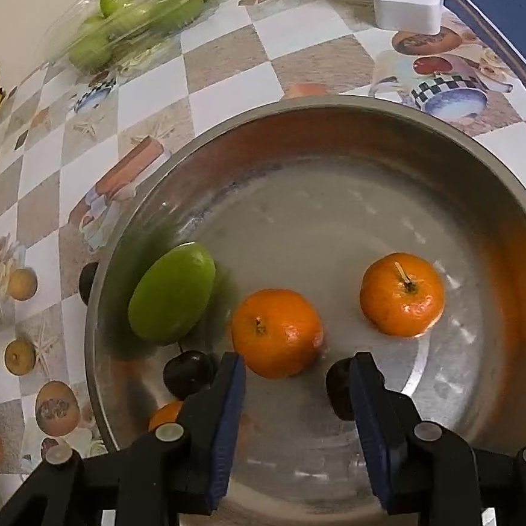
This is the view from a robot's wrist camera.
If the image is turned a quarter turn counterclockwise, does the white block at (408, 12) end up higher or lower than the green mango? Return JSON. -> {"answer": "higher"}
Which side of the green mango, left or right from the camera's view, can a gripper come in from sideways with no risk of bumping the white block at (408, 12)? Return JSON. -> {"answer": "left"}
Would turning the camera to the left make the steel bowl at (507, 192) drift toward the edge of the frame? Return JSON. -> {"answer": "yes"}
With y measured downward from the top of the image, whose center has the higher y number, the green mango or the white block at (408, 12)? Return JSON. -> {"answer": "the green mango"}
